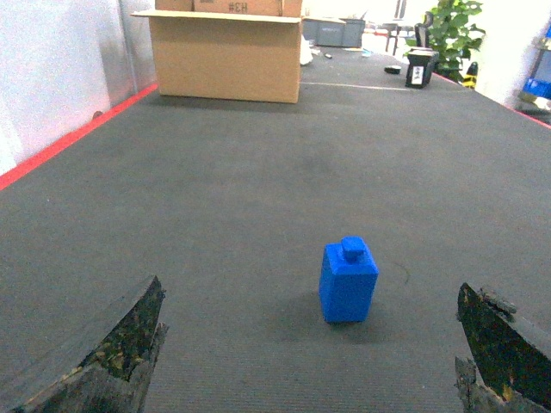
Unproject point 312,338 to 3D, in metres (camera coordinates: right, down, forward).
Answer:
(0.027, 0.123, 0.346)

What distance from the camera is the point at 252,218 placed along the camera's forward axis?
52.9 cm

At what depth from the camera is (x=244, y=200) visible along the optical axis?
0.575 meters

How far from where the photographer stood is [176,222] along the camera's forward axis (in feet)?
1.667

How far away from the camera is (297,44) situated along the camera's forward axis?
3.311ft

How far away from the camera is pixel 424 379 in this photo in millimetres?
314

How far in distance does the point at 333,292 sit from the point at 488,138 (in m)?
0.833

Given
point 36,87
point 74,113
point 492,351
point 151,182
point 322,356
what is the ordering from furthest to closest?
point 74,113, point 36,87, point 151,182, point 322,356, point 492,351

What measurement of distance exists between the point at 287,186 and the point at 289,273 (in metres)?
0.238

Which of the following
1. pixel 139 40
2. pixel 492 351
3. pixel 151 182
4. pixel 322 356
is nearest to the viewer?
pixel 492 351

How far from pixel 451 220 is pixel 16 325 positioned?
22.76 inches

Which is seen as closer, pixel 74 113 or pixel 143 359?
pixel 143 359

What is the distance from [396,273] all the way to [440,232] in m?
0.134

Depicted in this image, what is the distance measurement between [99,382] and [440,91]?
1.643 m

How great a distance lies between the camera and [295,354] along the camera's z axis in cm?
32.9

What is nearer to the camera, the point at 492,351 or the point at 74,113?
the point at 492,351

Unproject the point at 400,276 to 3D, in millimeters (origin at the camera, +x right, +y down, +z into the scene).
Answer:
(143, 76, 429)

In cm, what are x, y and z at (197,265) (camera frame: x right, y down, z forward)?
(-10.8, 6.2, 43.0)

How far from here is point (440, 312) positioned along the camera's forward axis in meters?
0.382

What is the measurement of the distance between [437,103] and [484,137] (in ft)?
1.207

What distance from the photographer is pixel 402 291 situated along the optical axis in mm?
407

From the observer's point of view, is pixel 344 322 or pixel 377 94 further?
pixel 377 94

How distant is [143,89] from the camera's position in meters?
1.245
